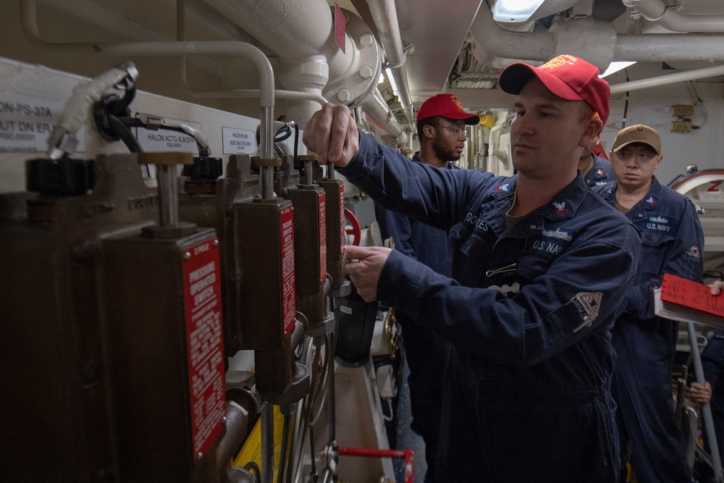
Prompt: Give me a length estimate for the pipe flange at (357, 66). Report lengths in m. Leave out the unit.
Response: 0.20

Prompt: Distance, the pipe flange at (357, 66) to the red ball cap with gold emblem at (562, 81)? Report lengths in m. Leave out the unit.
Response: 0.46

